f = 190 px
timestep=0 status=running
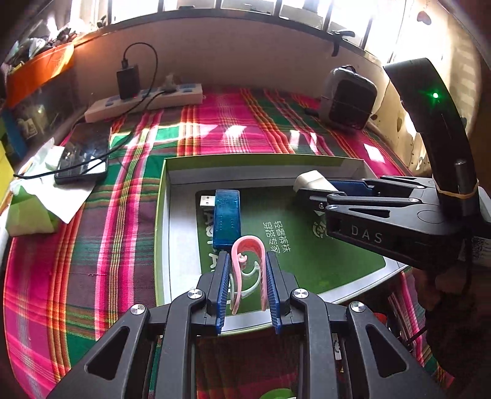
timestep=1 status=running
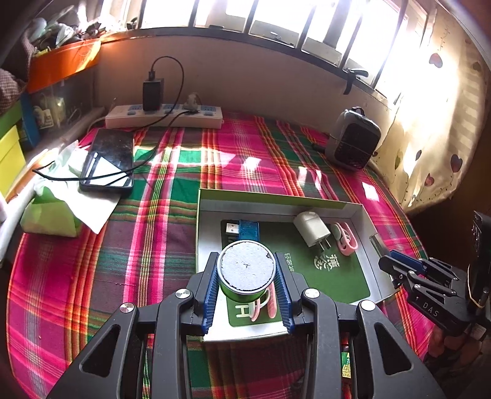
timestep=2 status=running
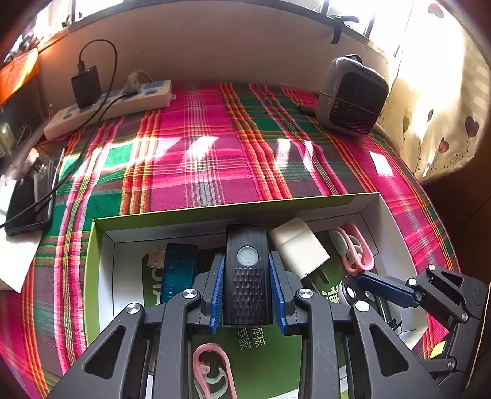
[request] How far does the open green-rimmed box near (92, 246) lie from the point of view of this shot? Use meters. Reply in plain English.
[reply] Relative to the camera, the open green-rimmed box near (92, 246) sits at a depth of 0.089 meters.
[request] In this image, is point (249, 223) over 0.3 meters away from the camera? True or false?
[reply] False.
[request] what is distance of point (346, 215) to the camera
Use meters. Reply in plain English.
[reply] The distance from the camera to point (346, 215) is 0.170 meters.
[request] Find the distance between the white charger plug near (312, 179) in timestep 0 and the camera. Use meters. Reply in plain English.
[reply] The camera depth at the white charger plug near (312, 179) in timestep 0 is 0.174 meters.
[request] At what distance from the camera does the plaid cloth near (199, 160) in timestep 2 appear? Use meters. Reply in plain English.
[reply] The camera depth at the plaid cloth near (199, 160) in timestep 2 is 0.185 meters.
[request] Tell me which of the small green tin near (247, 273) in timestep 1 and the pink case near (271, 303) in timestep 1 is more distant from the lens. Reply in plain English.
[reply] Given the small green tin near (247, 273) in timestep 1 and the pink case near (271, 303) in timestep 1, the farther one from the lens is the pink case.
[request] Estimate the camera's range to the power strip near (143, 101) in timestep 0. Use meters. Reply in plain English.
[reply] The distance between the camera and the power strip near (143, 101) in timestep 0 comes out to 0.280 meters.
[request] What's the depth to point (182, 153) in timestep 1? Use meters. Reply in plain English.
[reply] The depth of point (182, 153) in timestep 1 is 0.285 meters.
